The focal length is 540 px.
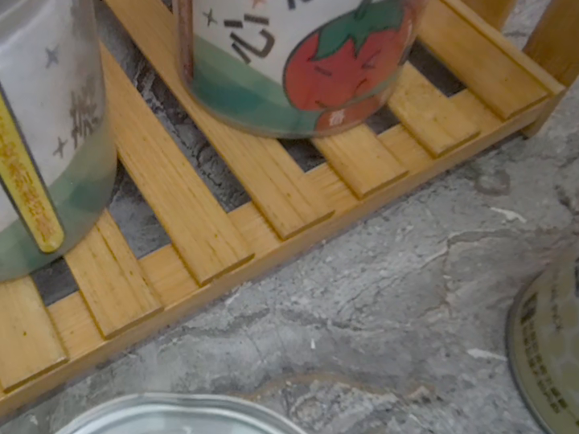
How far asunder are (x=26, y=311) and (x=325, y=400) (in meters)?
0.092

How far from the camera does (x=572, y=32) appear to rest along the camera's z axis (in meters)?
0.208

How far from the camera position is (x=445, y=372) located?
175 millimetres

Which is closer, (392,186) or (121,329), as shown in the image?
(121,329)

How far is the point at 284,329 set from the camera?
6.84 inches

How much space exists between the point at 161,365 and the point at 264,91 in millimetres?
85

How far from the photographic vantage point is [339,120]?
0.187 m

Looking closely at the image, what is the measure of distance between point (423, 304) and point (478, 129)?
0.058 metres

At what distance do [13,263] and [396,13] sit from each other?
0.404 feet

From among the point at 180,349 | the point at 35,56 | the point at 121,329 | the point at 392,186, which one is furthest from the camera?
the point at 392,186

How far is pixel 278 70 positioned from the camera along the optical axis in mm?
167

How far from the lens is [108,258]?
0.503 ft

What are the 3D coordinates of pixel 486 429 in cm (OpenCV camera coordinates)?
(5.5, 5.9, 16.7)

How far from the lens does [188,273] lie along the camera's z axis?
0.158m

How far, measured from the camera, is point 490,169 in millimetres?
222

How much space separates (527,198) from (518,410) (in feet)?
0.249

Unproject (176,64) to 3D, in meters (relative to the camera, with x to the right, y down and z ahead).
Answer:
(-0.042, -0.050, 0.197)

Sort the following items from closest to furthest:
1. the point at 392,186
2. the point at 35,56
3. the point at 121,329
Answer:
the point at 35,56 → the point at 121,329 → the point at 392,186

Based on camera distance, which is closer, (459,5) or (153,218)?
(153,218)

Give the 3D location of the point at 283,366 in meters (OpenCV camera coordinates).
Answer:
(-0.003, 0.044, 0.167)

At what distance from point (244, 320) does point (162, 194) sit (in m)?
0.046

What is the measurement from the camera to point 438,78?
23.5cm

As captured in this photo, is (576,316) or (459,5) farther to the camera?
(459,5)
